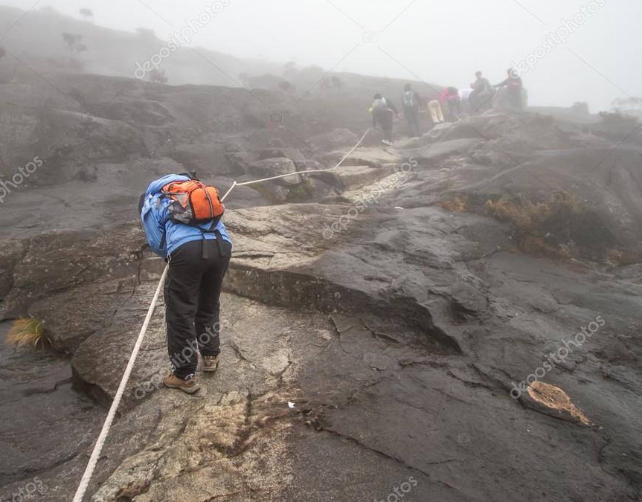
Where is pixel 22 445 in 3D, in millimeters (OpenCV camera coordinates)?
(-3170, 2068, 4208)

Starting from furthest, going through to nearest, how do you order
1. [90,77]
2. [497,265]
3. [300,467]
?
[90,77] > [497,265] > [300,467]

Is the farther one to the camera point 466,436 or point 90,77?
point 90,77

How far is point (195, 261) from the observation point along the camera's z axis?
4162mm

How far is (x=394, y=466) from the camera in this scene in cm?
357

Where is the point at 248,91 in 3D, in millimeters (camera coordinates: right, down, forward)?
(-4411, -9840, 23174)

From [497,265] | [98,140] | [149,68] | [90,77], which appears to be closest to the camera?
[497,265]

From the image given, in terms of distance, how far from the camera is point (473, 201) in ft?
34.1

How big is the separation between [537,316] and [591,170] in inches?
294

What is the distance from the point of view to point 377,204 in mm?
11629

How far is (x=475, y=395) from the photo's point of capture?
4543mm

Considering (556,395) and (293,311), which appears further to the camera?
(293,311)

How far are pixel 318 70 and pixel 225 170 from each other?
122 ft

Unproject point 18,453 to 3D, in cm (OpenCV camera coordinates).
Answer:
(-314, 210, 412)

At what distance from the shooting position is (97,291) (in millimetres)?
6277

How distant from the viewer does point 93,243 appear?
6941 millimetres

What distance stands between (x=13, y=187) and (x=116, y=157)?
3.36 m

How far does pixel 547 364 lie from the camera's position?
16.5ft

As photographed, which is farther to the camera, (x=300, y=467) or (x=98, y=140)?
(x=98, y=140)

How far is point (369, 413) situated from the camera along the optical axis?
421 centimetres

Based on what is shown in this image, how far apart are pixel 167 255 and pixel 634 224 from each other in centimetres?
1119

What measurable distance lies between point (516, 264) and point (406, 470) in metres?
6.16

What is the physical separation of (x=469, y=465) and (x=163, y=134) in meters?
16.7
